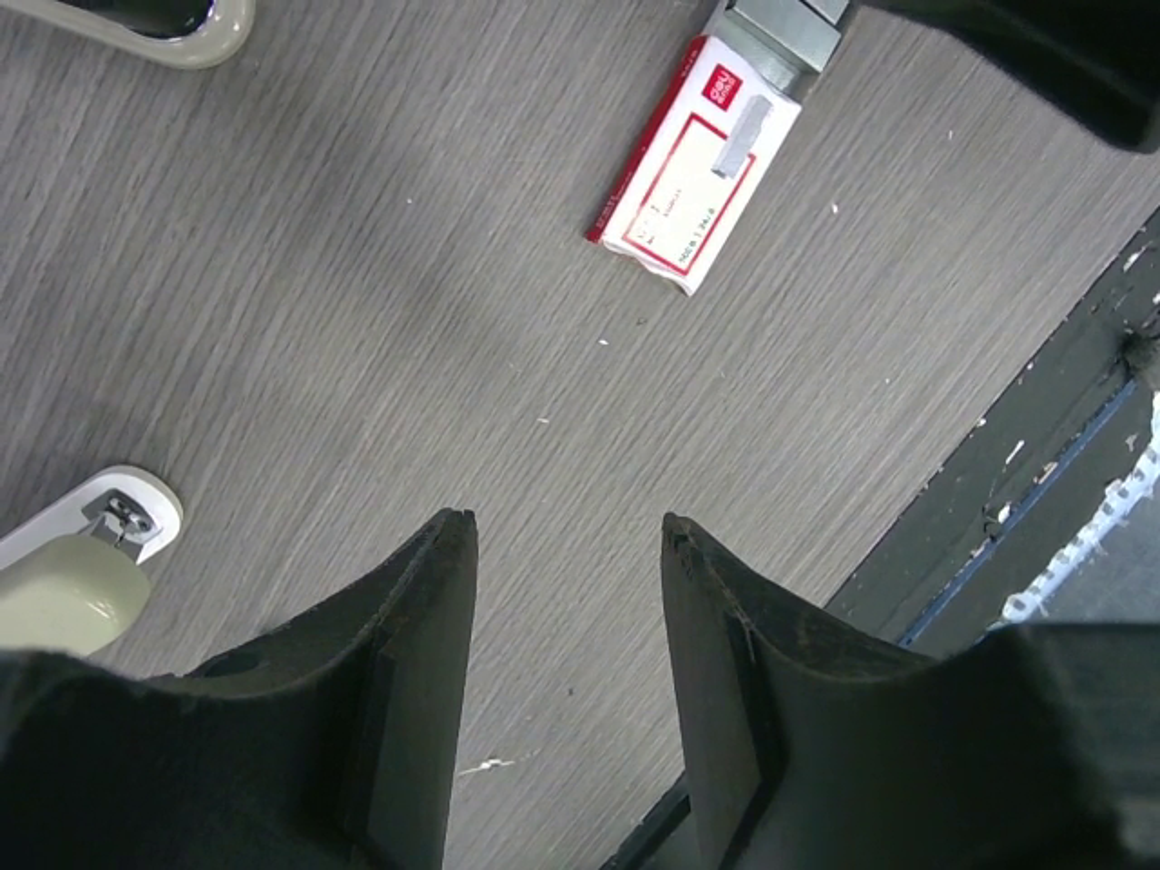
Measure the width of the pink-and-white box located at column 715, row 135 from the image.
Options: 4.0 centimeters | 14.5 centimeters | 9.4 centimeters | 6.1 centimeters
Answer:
4.0 centimeters
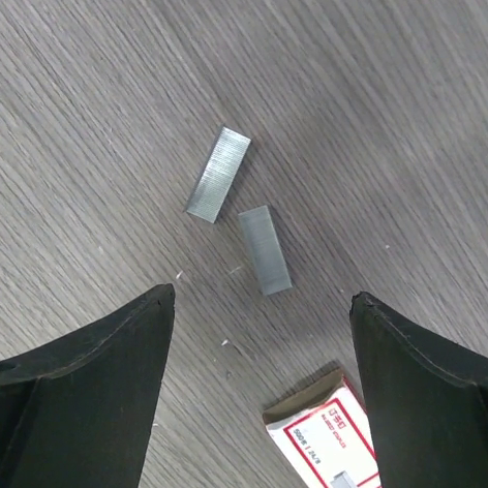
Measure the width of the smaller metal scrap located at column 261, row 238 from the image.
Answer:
1.3 centimeters
